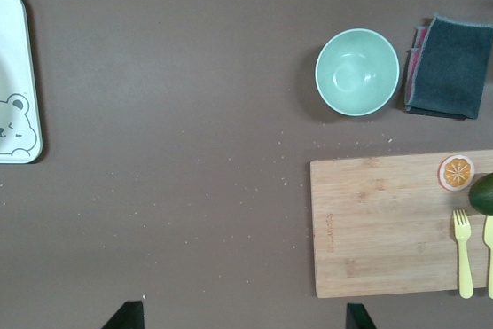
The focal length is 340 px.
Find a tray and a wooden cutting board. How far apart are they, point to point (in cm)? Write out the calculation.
Tray: pixel (13, 138), depth ≈ 56.0 cm
Wooden cutting board: pixel (381, 209), depth ≈ 56.4 cm
Difference across the image ≈ 61.7 cm
Depth difference = 56.4 - 56.0 = 0.4 cm
Distance = sqrt(difference across the image^2 + depth difference^2) = sqrt(61.7^2 + 0.4^2) = 61.7 cm
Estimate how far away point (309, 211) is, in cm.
58.0
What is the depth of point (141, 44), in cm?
53.6
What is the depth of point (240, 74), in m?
0.542
